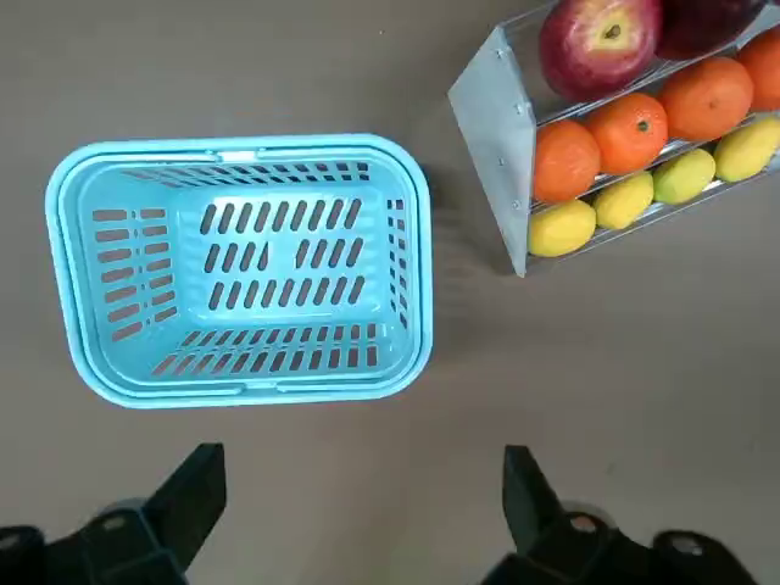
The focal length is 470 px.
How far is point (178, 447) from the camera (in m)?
0.63
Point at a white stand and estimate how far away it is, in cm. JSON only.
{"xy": [492, 159], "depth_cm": 49.3}
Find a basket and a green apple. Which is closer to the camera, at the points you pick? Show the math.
Basket: pixel (421, 262), depth ≈ 41.6 cm
Green apple: pixel (683, 174), depth ≈ 54.1 cm
Depths: 41.6 < 54.1
Closer: basket
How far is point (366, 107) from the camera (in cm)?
55.6
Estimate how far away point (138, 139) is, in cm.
55.1
